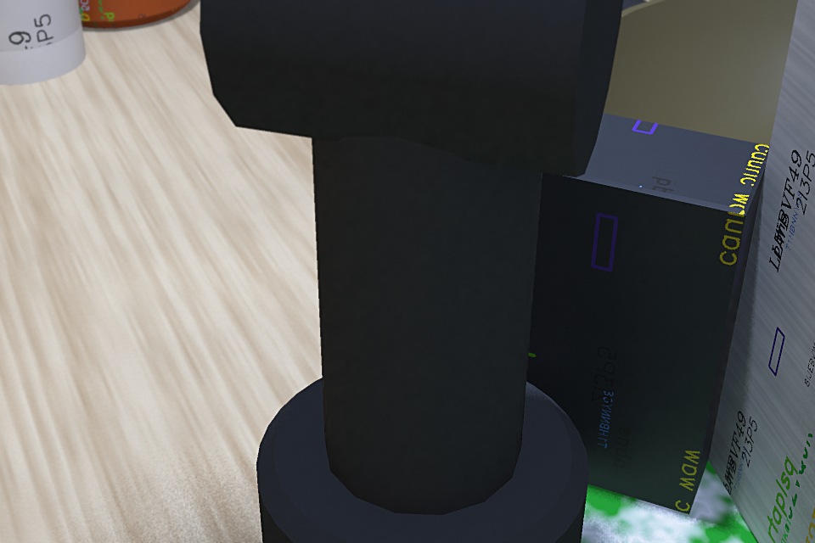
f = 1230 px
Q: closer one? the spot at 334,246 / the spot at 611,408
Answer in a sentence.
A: Of the spot at 334,246 and the spot at 611,408, the shallower in depth is the spot at 334,246.
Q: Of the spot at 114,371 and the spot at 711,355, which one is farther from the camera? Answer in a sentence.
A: From the camera's viewpoint, the farther of the spot at 711,355 and the spot at 114,371 is the spot at 114,371.
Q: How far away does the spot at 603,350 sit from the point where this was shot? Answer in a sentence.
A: The camera is separated from the spot at 603,350 by 283mm.
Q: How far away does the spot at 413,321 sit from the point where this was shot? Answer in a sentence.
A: The distance between the lens and the spot at 413,321 is 223mm.
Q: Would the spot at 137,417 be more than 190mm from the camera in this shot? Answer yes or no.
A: yes
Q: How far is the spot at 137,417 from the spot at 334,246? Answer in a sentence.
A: The distance of the spot at 137,417 from the spot at 334,246 is about 130mm.
